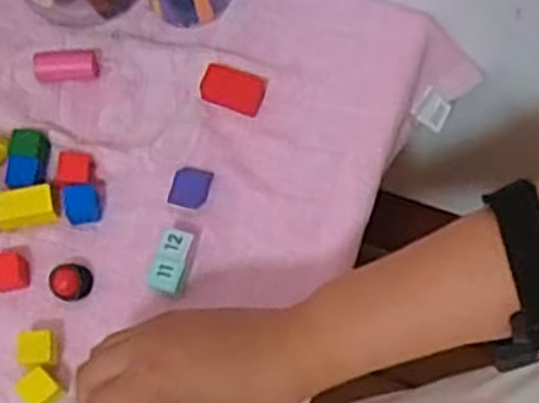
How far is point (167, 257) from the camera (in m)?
0.546
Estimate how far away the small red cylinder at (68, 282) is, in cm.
55.4
